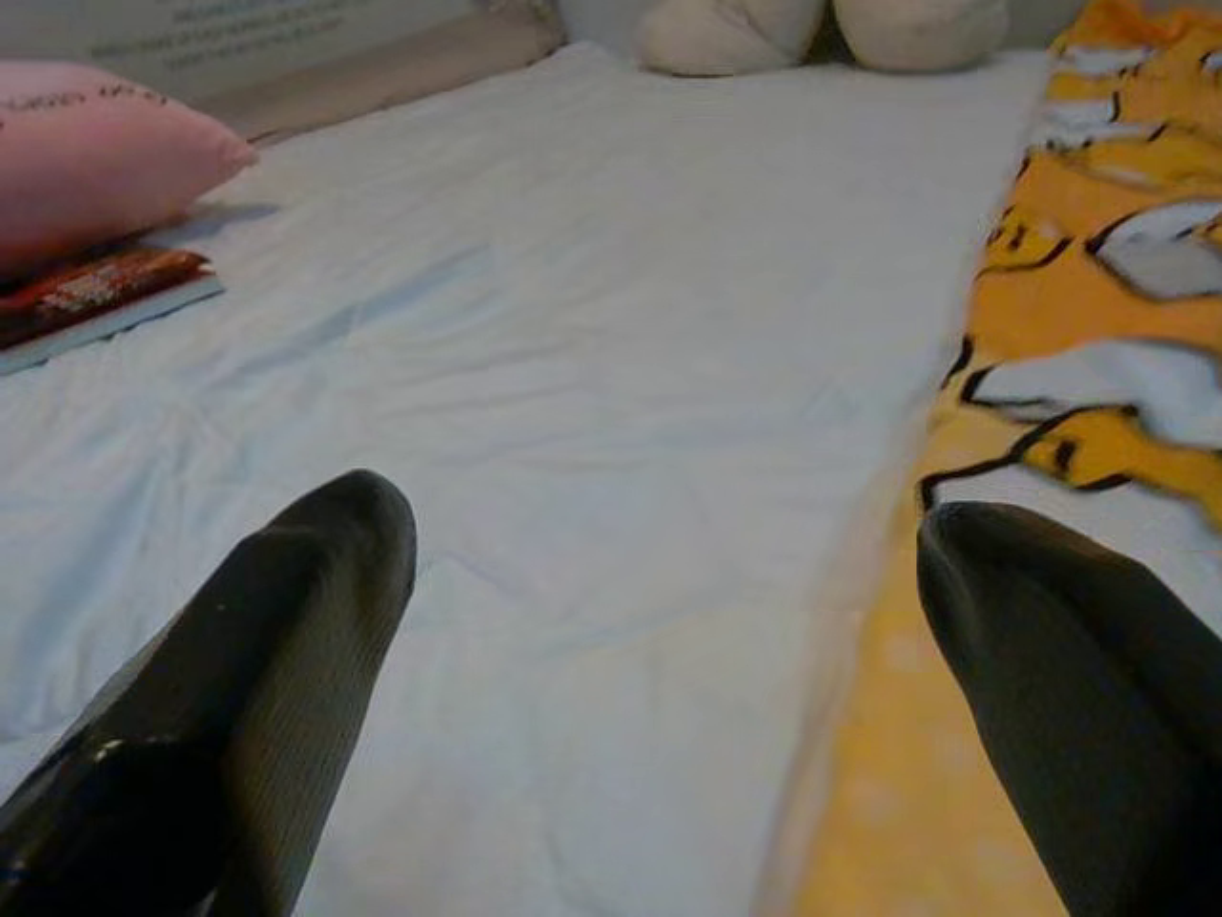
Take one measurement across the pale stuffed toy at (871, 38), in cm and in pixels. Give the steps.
Actual span ~ 45.0 cm
Endpoints: (638, 38), (1003, 38)
Span in pixels = 1003 - 638 = 365 px
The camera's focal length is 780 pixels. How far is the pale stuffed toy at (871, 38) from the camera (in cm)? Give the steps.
Depth = focal length * actual span / span in pixels = 780 * 45.0 / 365 = 96.2 cm
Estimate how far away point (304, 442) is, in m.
0.37
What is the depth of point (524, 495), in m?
0.32
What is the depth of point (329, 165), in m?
0.80
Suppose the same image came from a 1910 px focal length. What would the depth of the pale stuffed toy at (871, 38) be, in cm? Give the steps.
Depth = focal length * actual span / span in pixels = 1910 * 45.0 / 365 = 235.5 cm
